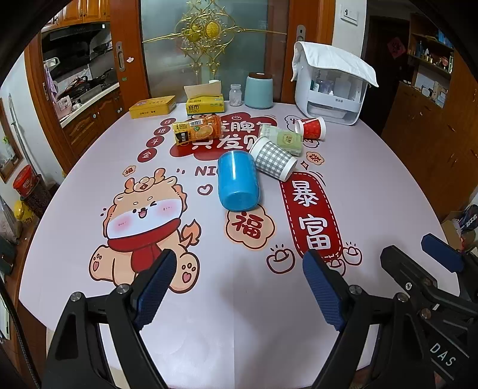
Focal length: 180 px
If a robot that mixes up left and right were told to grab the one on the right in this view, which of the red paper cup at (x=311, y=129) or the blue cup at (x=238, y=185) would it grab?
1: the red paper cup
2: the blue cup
2
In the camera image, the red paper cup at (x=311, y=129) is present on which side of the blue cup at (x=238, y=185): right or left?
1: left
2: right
2
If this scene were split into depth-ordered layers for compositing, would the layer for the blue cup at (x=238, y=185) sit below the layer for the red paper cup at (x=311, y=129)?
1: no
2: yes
1
